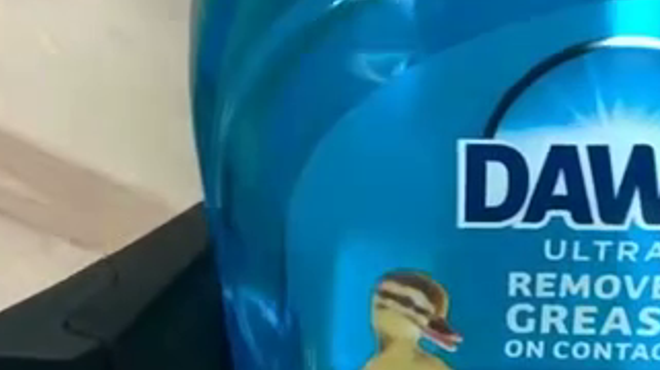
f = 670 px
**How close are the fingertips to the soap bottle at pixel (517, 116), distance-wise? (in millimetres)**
49

